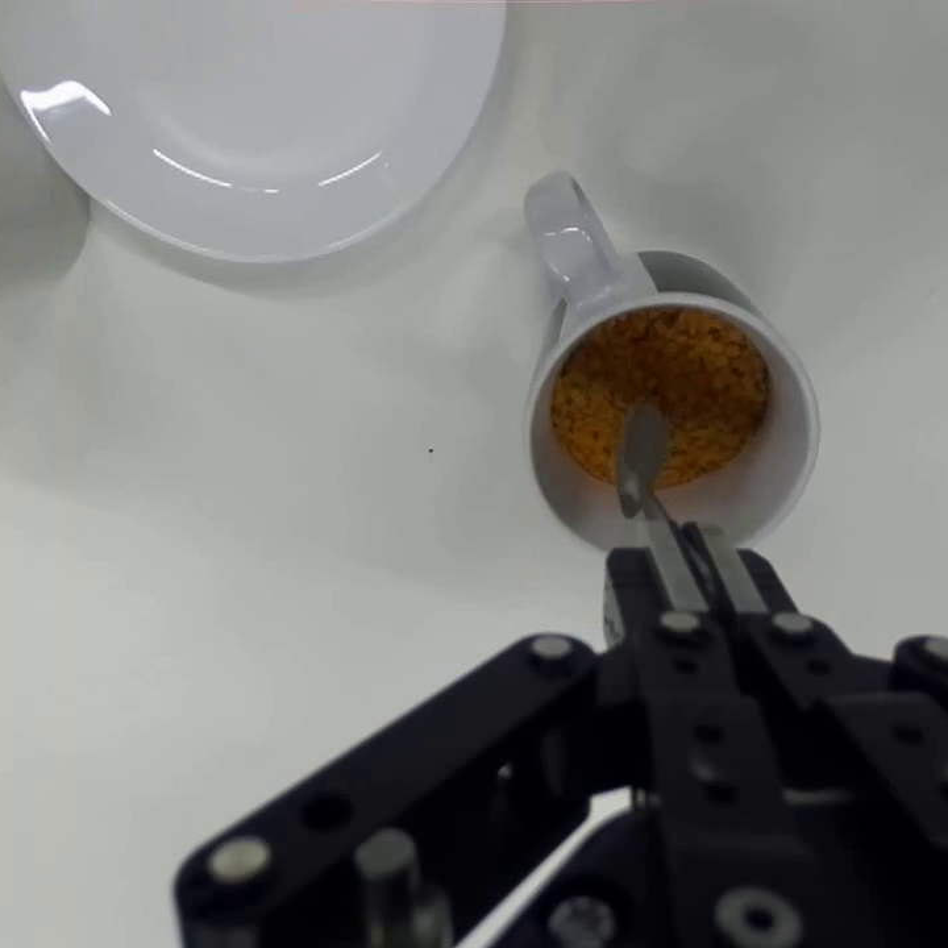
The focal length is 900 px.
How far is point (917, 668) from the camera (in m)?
0.116
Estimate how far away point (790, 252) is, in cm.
34.3
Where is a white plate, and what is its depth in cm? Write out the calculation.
Location: (258, 120)
Edge pixels: (38, 131), (470, 131)
Apparent size = 470 - 38 = 432 px
Real size ≈ 16.2 cm
Distance = focal length * real size / apparent size = 900 * 16.2 / 432 = 33.8 cm
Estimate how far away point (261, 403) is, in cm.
38.6
